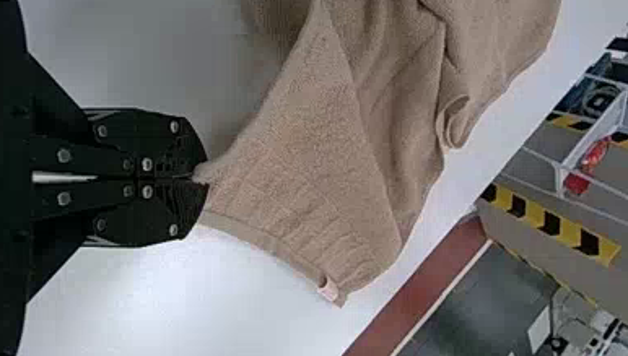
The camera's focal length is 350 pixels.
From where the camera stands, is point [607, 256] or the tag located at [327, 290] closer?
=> The tag located at [327, 290].
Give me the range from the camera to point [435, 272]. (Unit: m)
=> 2.485 m.
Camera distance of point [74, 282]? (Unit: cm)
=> 23.8 cm.
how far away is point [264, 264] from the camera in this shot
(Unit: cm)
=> 32.7 cm.
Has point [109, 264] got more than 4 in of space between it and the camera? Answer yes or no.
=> Yes.
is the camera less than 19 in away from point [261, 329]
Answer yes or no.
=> Yes.
